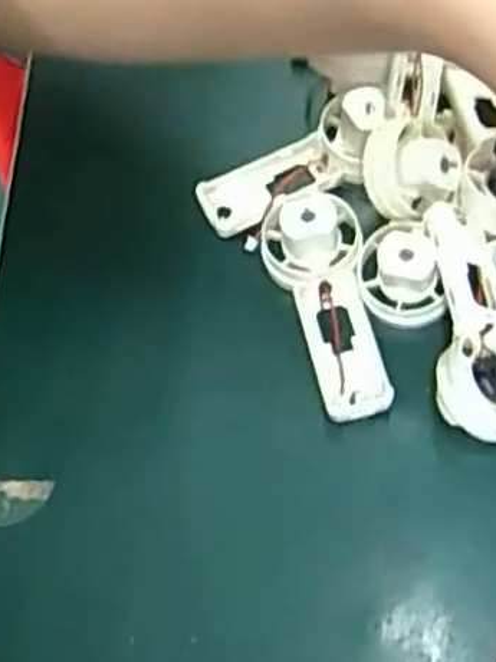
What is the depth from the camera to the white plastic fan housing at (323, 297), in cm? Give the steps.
Opposite edges: (298, 191), (367, 418)
Real size across the line of sight ≈ 8.9 cm
Apparent size = √((367 - 298)² + (418 - 191)²) = 237 px
Focal length ≈ 890 px
Distance = focal length × real size / apparent size = 890 × 8.9 / 237 = 33.4 cm
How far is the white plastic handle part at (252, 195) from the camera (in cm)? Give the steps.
Opposite edges: (200, 208), (324, 154)
Real size across the line of sight ≈ 5.4 cm
Apparent size = √((324 - 200)² + (208 - 154)²) = 135 px
Distance = focal length × real size / apparent size = 890 × 5.4 / 135 = 35.6 cm
